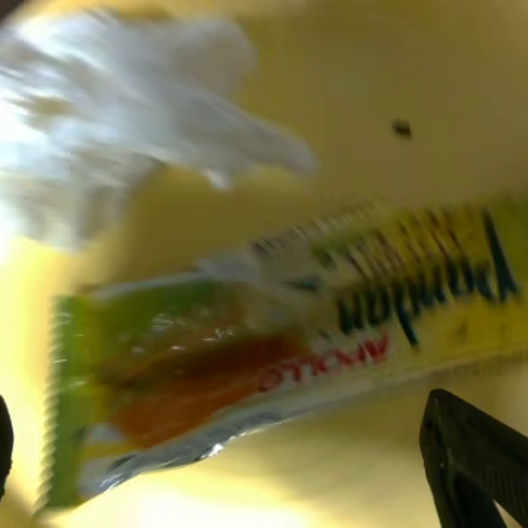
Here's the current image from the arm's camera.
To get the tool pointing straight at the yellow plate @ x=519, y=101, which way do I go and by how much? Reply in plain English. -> It needs 2.9 inches to the right and 2.3 inches up.
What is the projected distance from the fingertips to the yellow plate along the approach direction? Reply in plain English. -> Roughly 1.9 inches ahead of the tips.
